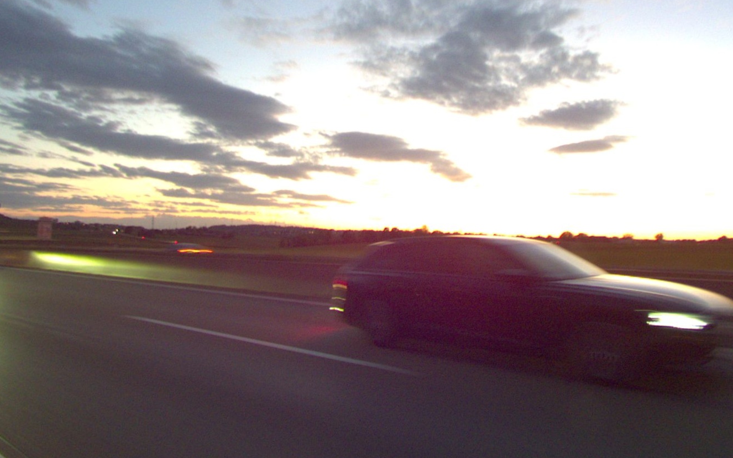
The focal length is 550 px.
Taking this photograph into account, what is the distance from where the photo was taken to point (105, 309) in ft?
37.1

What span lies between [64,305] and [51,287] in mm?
5113

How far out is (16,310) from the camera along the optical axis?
11326 millimetres

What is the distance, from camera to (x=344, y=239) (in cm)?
821

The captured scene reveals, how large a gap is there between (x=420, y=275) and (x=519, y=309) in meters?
1.28

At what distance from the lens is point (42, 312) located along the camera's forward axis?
11.0 m

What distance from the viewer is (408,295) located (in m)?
6.95

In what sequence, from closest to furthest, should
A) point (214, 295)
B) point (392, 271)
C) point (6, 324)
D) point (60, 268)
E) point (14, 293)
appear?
point (392, 271)
point (6, 324)
point (214, 295)
point (14, 293)
point (60, 268)

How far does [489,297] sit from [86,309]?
874 cm

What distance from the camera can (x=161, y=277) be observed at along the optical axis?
18357mm

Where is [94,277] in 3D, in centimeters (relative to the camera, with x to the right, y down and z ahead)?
(-1042, 178, 2121)

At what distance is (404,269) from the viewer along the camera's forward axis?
24.4 feet

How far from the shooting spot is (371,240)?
8338mm

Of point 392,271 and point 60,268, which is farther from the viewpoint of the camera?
point 60,268

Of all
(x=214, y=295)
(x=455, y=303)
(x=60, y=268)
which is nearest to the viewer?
(x=455, y=303)

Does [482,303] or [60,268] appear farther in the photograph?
[60,268]

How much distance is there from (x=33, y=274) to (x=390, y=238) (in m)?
19.6

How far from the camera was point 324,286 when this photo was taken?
310 inches

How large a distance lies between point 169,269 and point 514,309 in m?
14.1

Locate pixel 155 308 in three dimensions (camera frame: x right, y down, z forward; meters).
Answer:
(-4.42, 1.61, 11.59)

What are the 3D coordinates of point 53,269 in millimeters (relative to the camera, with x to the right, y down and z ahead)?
(-13775, 1715, 24382)

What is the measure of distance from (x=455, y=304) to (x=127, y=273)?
16625 millimetres

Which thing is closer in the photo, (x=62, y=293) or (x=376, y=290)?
(x=376, y=290)
